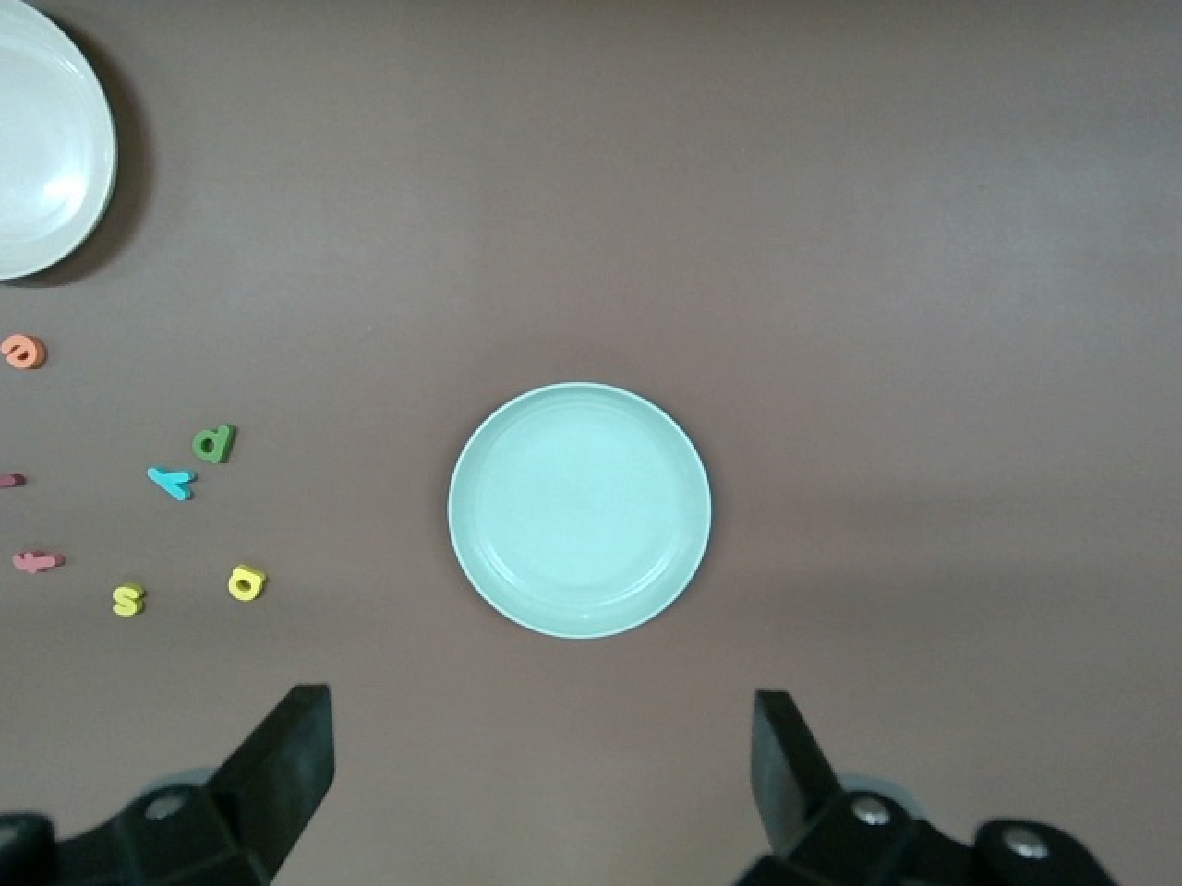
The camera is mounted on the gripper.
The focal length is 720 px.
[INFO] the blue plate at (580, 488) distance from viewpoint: 22.0 in
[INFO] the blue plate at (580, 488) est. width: 7.8 in
